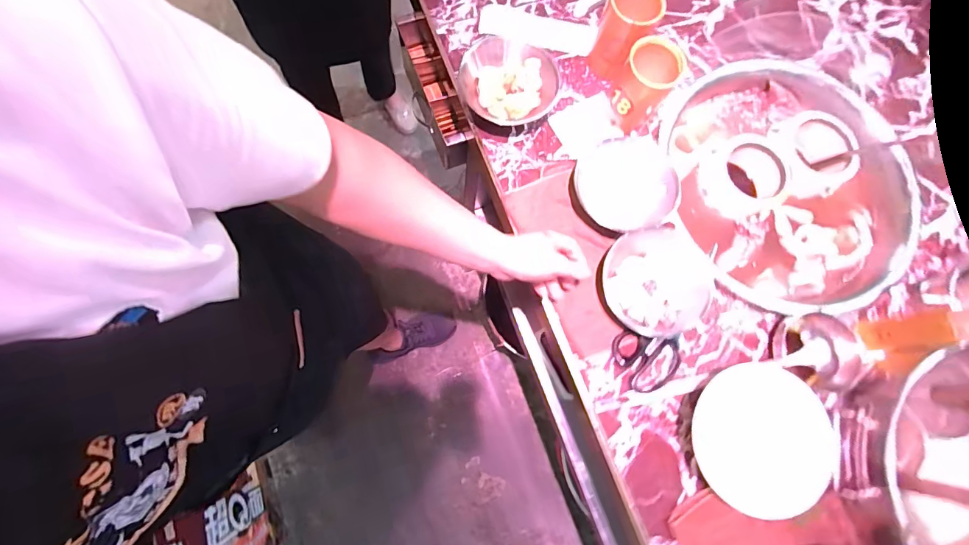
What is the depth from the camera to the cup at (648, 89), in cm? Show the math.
Edge pixels: (681, 50), (618, 124)
True span across the line of sight ≈ 14.7 cm
Span in pixels = √((681 − 618)² + (124 − 50)²) = 97 px
Focal length ≈ 420 px
Depth = focal length × true span ÷ span in pixels = 420 × 14.7 ÷ 97 = 63.6 cm
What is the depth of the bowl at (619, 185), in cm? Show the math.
Edge pixels: (571, 185), (679, 185)
True span across the line of sight ≈ 16.1 cm
Span in pixels = 679 − 571 = 108 px
Depth = focal length × true span ÷ span in pixels = 420 × 16.1 ÷ 108 = 62.6 cm
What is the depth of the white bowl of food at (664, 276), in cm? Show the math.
Edge pixels: (598, 280), (714, 280)
True span across the line of sight ≈ 16.6 cm
Span in pixels = 714 − 598 = 116 px
Depth = focal length × true span ÷ span in pixels = 420 × 16.6 ÷ 116 = 60.1 cm
